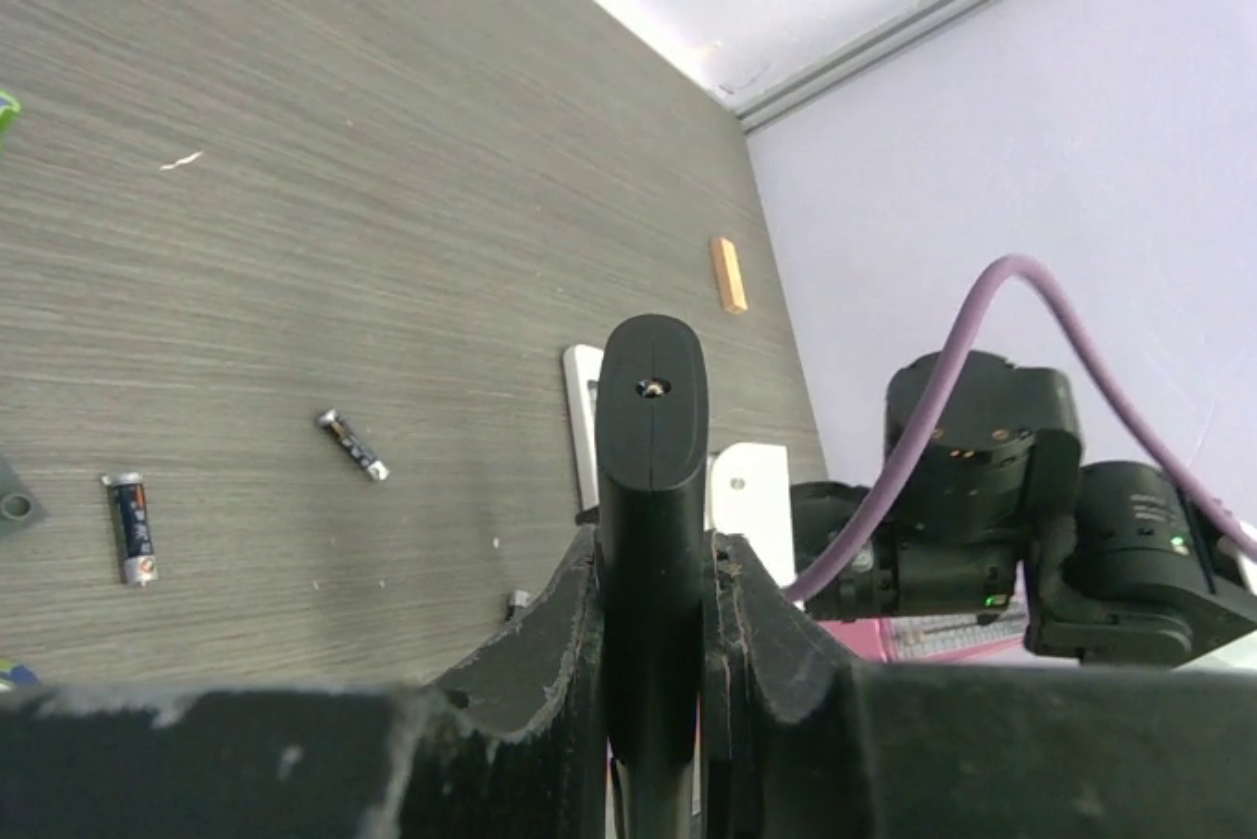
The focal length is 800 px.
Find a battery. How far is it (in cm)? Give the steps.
Position in the image: (130, 504)
Endpoints: (121, 472), (143, 585)
Apparent size = √((143 - 121)² + (585 - 472)²) = 115 px
True size ≈ 4.3 cm
Distance = focal length · true size / apparent size = 800 · 4.3 / 115 = 29.9 cm
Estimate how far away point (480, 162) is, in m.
0.541
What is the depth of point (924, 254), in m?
0.892
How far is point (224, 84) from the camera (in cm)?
39.1
